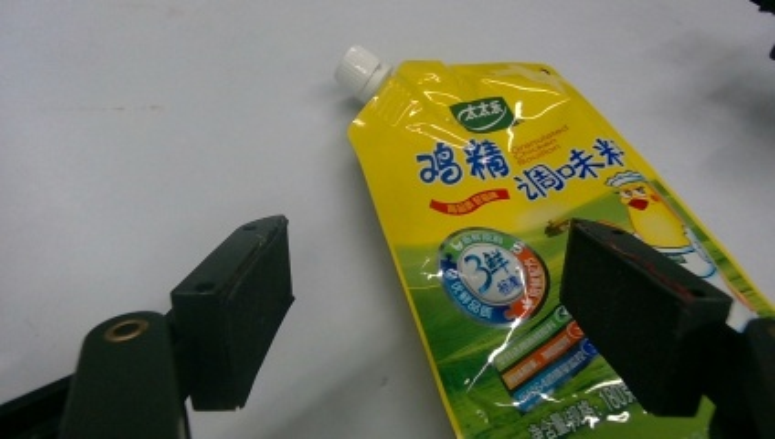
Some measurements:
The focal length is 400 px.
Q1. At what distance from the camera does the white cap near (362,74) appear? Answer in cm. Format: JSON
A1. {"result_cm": 18.4}

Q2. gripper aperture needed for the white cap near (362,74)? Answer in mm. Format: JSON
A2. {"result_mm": 20}

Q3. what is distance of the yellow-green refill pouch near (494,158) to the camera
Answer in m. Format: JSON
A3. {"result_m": 0.189}

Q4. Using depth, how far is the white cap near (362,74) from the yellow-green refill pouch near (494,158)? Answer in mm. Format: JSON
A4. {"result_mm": 73}

